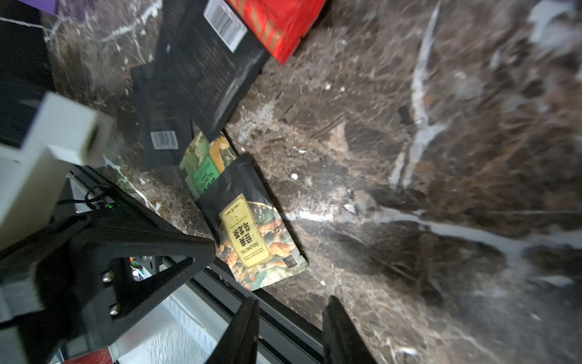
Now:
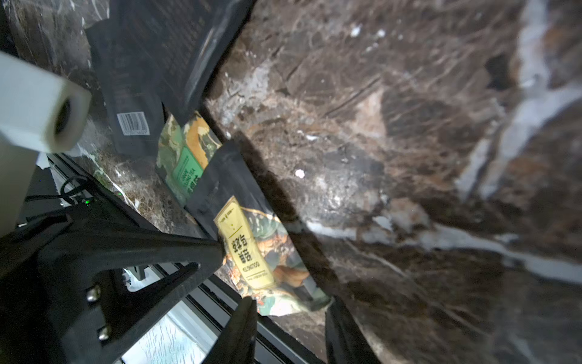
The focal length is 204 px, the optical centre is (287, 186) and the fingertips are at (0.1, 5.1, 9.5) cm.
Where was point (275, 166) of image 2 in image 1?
[277, 171]
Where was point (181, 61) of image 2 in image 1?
[212, 97]
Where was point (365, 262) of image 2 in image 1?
[340, 237]
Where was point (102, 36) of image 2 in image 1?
[145, 74]
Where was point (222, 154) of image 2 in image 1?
[237, 163]
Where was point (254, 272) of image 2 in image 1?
[252, 251]
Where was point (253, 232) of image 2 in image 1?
[256, 219]
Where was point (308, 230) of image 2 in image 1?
[300, 217]
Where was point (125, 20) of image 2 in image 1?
[170, 66]
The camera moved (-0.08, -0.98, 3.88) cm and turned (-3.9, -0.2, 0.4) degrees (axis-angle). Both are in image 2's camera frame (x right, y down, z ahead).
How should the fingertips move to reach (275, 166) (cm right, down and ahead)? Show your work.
In image 1: (277, 171)
Lens distortion: small
Without the rotation = (277, 171) rotated by (3.9, 0.2, -0.4) degrees = (277, 157)
Parallax in y = 157 − 166 = -9 px, too small to triangulate
Depth ≈ 10.1 cm
Right of the camera = (x − centre x) × depth ÷ focal length = (275 − 287) × 10.1 ÷ 204 = -0.6 cm
Down from the camera = (y − centre y) × depth ÷ focal length = (166 − 186) × 10.1 ÷ 204 = -1.0 cm
From the fingertips = (right, down, depth) − fingertips = (-0.6, -1.0, 10.1) − (0.1, 5.1, 9.5) = (-0.7, -6.1, 0.6) cm
Would the fingertips close on that exact spot? no
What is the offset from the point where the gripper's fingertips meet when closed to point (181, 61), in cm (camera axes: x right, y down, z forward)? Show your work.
In image 1: (212, 97)
Lens distortion: small
Without the rotation = (212, 97) rotated by (3.9, 0.2, -0.4) degrees = (210, 81)
Parallax in x = 210 − 181 = 29 px
Pixels from centre = 210 − 287 = -77 px
Depth = (focal length × move right − pixels from centre × move ahead) ÷ parallax = (204 × (-0.08) − (-77) × 3.88) ÷ 29 = (-16.32 − (-298.76)) ÷ 29 = 282.44 ÷ 29 = 9.7 cm
Right of the camera ≈ -5.1 cm
Down from the camera ≈ -5.6 cm
From the fingertips = (right, down, depth) − fingertips = (-5.1, -5.6, 9.7) − (0.1, 5.1, 9.5) = (-5.2, -10.7, 0.2) cm
Would the fingertips close on that exact spot? no
